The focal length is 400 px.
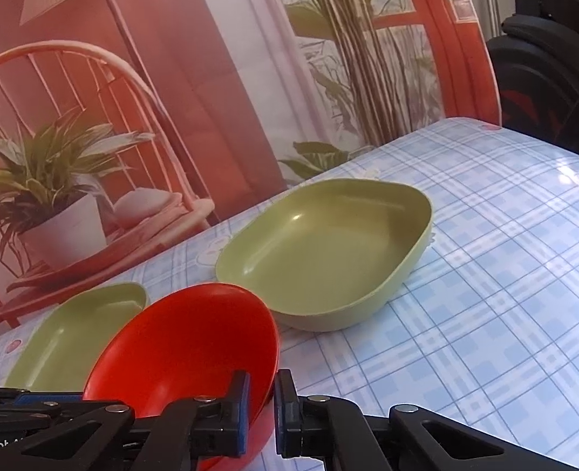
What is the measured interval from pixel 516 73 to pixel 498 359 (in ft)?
2.125

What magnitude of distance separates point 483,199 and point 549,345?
0.151m

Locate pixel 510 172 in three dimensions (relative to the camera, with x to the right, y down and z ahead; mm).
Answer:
(198, -62, 322)

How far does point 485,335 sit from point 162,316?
17.6 centimetres

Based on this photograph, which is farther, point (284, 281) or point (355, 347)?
point (284, 281)

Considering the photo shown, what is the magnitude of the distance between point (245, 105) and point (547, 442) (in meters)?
0.519

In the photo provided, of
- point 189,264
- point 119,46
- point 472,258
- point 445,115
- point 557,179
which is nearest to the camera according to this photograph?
point 472,258

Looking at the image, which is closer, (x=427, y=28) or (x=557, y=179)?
(x=557, y=179)

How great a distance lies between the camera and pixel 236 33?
0.488 meters

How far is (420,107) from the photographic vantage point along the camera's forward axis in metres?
0.591

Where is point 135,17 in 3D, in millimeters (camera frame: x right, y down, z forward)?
(-188, -286, 438)

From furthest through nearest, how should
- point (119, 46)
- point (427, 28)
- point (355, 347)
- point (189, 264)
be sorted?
point (427, 28) > point (119, 46) > point (189, 264) > point (355, 347)

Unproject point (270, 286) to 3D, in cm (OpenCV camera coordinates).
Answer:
(-1.4, 3.8, 30.0)

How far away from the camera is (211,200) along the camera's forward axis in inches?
23.60

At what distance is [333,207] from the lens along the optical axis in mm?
340

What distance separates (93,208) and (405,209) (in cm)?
44.2

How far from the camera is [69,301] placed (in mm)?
350

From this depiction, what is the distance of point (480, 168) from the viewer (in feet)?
1.126

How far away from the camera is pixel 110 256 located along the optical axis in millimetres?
572

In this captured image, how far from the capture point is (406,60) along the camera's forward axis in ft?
1.798

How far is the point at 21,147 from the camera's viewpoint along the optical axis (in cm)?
46.7

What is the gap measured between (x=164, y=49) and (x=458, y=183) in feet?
1.279

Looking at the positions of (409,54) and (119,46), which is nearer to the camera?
(119,46)
